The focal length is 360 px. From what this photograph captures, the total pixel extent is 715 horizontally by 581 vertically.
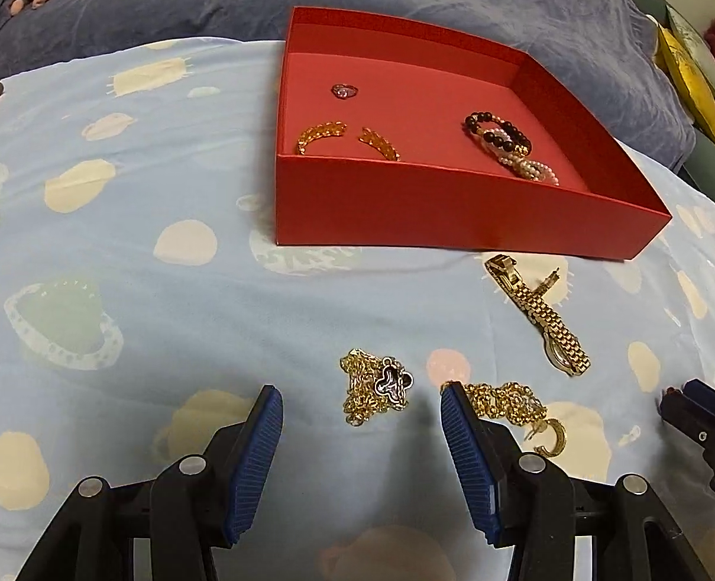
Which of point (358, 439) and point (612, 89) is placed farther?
point (612, 89)

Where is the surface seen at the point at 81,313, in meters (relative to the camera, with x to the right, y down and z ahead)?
(-0.115, 0.009, 0.121)

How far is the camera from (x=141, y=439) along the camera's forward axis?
10.3cm

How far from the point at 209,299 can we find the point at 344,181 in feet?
0.230

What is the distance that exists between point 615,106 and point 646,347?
880mm

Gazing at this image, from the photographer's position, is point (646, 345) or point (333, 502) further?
point (646, 345)

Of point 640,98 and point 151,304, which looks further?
point 640,98

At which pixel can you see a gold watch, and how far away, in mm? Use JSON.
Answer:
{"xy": [539, 313], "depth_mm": 164}

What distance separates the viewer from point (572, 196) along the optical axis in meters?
0.151

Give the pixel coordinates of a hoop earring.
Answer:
[560, 439]

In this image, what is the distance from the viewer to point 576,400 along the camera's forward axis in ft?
0.480

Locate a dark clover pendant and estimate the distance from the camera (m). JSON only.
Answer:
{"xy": [392, 380], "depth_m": 0.136}

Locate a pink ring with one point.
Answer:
[345,92]

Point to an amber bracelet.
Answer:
[322, 132]

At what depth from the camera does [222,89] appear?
228 millimetres

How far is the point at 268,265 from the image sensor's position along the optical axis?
0.503ft

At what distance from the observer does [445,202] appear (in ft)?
0.491

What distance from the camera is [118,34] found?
20.36 inches

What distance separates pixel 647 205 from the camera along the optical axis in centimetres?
18.9

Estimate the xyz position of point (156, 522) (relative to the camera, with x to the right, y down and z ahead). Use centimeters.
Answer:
(-4.0, 4.5, 5.3)

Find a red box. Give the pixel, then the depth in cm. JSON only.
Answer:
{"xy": [450, 213], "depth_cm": 15.7}

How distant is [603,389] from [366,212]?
0.147m

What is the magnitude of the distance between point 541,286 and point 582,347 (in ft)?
0.131
